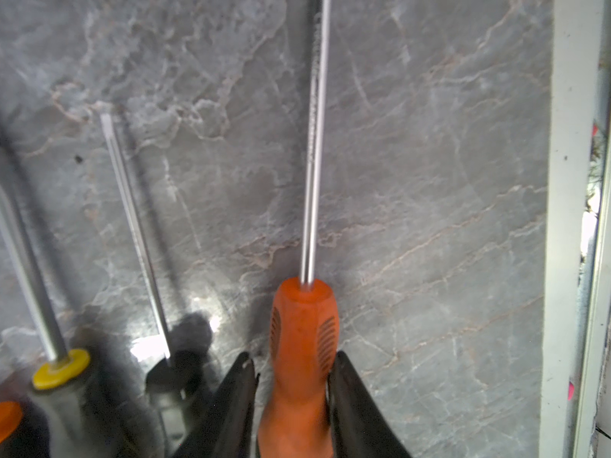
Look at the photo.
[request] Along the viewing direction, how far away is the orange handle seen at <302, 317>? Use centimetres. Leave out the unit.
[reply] 7.8
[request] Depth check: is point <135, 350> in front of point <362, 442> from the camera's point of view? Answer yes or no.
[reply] no
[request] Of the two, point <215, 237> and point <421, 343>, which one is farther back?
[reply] point <421, 343>
